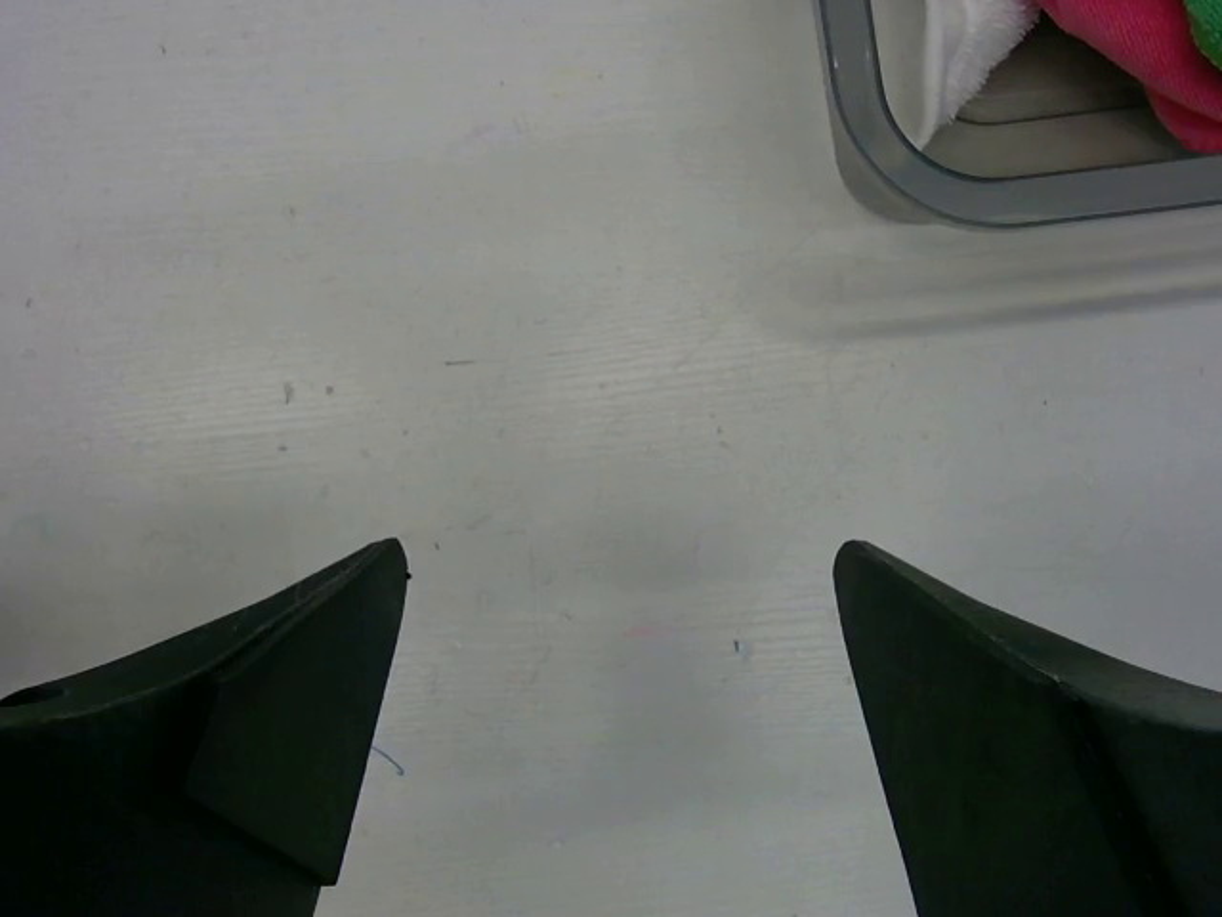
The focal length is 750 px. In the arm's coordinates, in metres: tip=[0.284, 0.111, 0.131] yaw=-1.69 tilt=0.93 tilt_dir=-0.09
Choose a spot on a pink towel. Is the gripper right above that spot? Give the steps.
Pink towel: at (1142, 37)
Where the gripper would land: (634, 537)
Error right in the image ~ 0.150 m
Error up in the image ~ 0.150 m
Image right, in the arm's axes = (cos(yaw), sin(yaw)) = (cos(-1.69), sin(-1.69)) = (-0.119, -0.993)
Image up, in the arm's axes = (-sin(yaw), cos(yaw)) = (0.993, -0.119)
Move = error right * image right + error up * image up = 0.150 * (-0.119, -0.993) + 0.150 * (0.993, -0.119) = (0.131, -0.167) m
New position = tip + move = (0.284, 0.111) + (0.131, -0.167) = (0.415, -0.056) m
Length of the move = sqrt(0.131**2 + (-0.167)**2) = 0.212 m
Lined up (within 0.02 m)? 0.212 >= 0.02, so no
